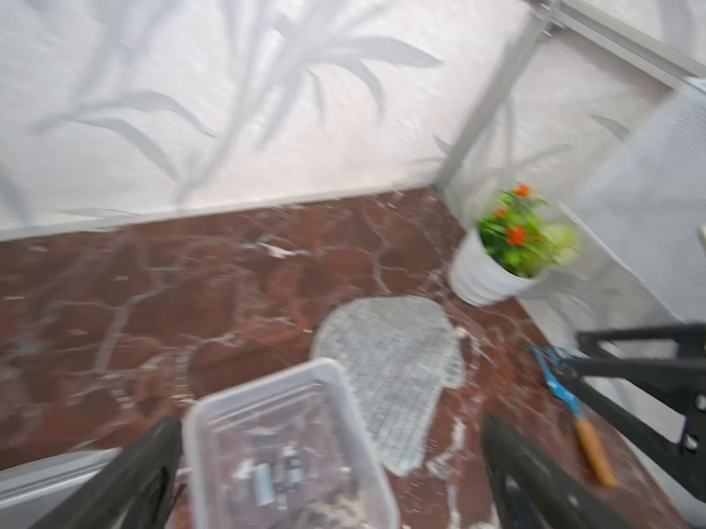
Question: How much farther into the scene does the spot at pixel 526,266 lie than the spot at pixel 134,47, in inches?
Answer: 6.5

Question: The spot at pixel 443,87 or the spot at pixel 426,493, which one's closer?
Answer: spot at pixel 426,493

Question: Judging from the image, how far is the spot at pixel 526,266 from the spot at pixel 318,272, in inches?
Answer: 13.2

